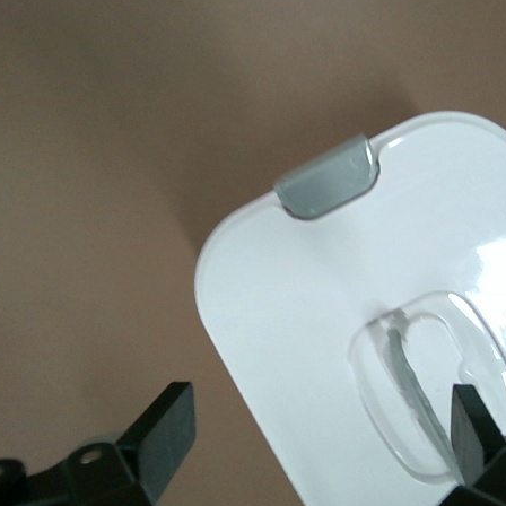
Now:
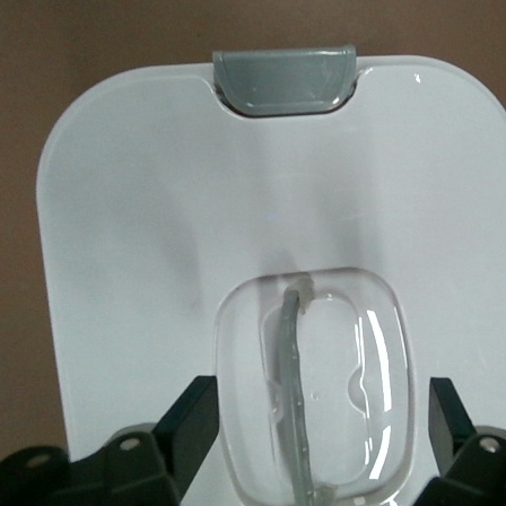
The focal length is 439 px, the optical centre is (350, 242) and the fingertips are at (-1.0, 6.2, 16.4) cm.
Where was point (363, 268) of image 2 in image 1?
[435, 290]
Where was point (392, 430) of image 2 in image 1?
out of view
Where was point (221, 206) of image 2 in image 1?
[321, 286]
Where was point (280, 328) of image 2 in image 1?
[393, 357]
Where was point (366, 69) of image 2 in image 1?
[381, 147]
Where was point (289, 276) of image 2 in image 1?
[386, 315]
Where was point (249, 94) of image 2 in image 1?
[309, 204]
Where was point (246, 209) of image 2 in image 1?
[338, 282]
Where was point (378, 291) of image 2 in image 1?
[454, 301]
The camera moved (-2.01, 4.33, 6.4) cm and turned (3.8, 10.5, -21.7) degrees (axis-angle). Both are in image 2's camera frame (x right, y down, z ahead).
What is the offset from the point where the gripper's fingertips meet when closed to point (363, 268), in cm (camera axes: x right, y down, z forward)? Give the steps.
Same point in image 1: (435, 290)
Lens distortion: small
Corrected for the turn = (435, 290) rotated by (-3.8, -10.5, 21.7) degrees = (327, 331)
Parallax in y = 331 − 268 = 63 px
Pixels from centre = 331 − 242 = 89 px
Depth = (focal length × move down − pixels from centre × move ahead) / parallax = (439 × 4.33 − 89 × 6.4) / 63 = (1900.87 − 569.6) / 63 = 1331.27 / 63 = 21.1 cm
Right of the camera = (x − centre x) × depth / focal length = (363 − 350) × 21.1 / 439 = 0.6 cm
Down from the camera = (y − centre y) × depth / focal length = (268 − 242) × 21.1 / 439 = 1.2 cm
Offset = (right, down, depth) − fingertips = (0.6, 1.2, 21.1) − (-1.0, 6.2, 16.4) = (1.6, -5.0, 4.7) cm
If I closed now, would that point be between the fingertips? no
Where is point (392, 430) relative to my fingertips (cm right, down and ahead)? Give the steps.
Same point in image 1: out of view, so can't triangulate
Depth ≈ 21.6 cm
Right of the camera ≈ 2.1 cm
Down from the camera ≈ 9.4 cm
Offset = (right, down, depth) − fingertips = (2.1, 9.4, 21.6) − (-1.0, 6.2, 16.4) = (3.1, 3.2, 5.2) cm
If I closed now, would that point be between the fingertips? no
